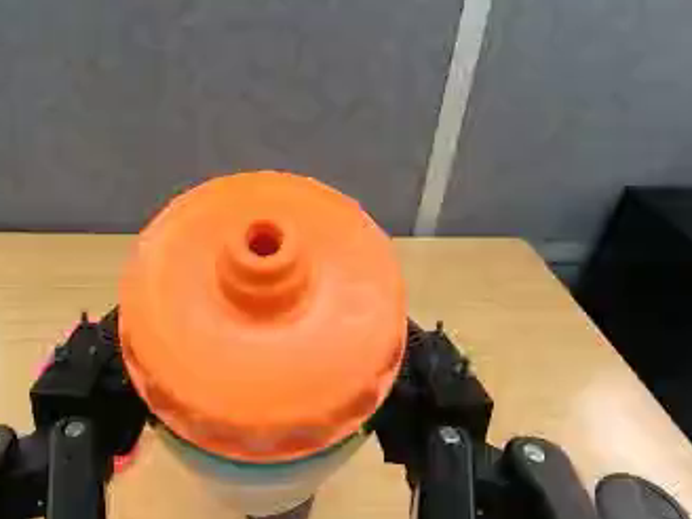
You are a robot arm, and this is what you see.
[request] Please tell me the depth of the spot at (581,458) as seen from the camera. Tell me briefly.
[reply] Somewhere near 64.4 centimetres.
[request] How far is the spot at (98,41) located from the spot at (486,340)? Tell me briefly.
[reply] ~72.6 centimetres
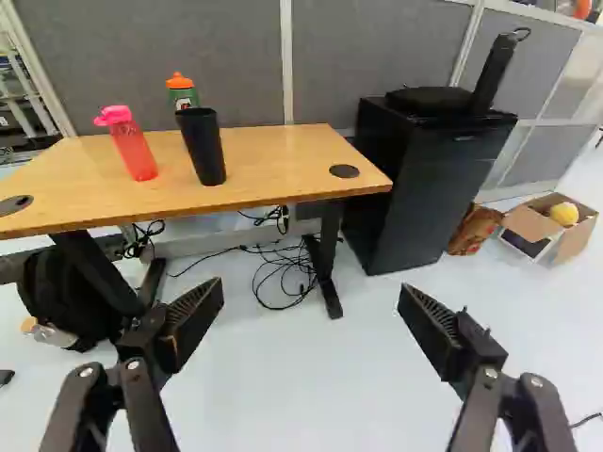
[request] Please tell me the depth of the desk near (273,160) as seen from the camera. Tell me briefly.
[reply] Somewhere near 73.6 centimetres.
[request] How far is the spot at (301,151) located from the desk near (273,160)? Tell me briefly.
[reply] ~12.4 centimetres
